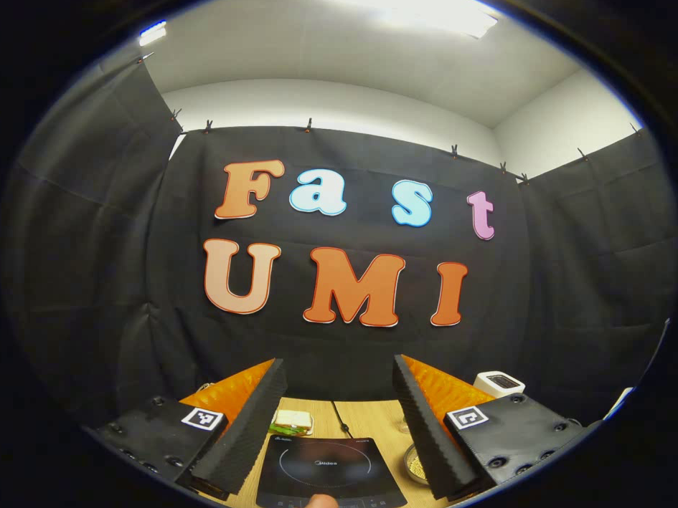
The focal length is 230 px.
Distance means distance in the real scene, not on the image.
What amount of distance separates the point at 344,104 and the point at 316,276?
7.104 ft

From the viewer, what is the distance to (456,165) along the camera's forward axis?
1059 mm

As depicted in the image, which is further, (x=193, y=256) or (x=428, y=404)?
(x=193, y=256)

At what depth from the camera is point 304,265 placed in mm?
803

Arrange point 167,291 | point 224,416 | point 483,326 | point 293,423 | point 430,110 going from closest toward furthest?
point 224,416 < point 293,423 < point 167,291 < point 483,326 < point 430,110

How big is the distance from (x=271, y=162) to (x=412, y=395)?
1045 millimetres

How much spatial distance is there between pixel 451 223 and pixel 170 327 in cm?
128.3

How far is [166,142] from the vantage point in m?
0.755

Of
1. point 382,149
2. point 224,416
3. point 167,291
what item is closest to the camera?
point 224,416

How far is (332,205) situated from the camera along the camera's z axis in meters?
0.885

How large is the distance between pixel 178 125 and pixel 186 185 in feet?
1.561

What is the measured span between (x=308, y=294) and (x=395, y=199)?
56.6cm

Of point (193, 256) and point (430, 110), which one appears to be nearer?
point (193, 256)

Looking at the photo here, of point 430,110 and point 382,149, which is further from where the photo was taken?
point 430,110

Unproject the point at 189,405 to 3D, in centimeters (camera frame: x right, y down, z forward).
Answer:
(-6.9, 8.1, 6.6)

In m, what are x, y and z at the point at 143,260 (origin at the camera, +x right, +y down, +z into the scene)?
(-0.765, 0.026, 0.659)

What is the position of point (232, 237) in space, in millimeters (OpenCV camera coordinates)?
(-399, -71, 797)

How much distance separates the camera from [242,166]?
2.925 feet

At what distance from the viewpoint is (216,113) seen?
5.612 feet

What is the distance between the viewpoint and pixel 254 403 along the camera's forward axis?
0.086 m

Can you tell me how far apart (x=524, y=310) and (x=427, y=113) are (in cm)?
248.3

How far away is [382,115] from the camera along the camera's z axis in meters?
1.937

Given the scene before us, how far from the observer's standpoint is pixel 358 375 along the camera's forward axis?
30.04 inches
